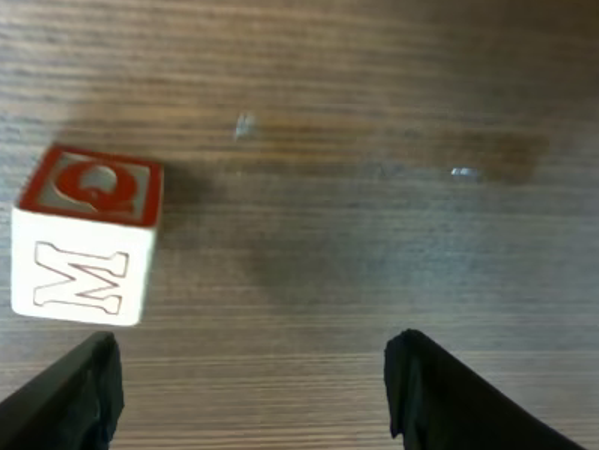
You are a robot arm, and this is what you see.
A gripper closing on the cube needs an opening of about 29 millimetres.
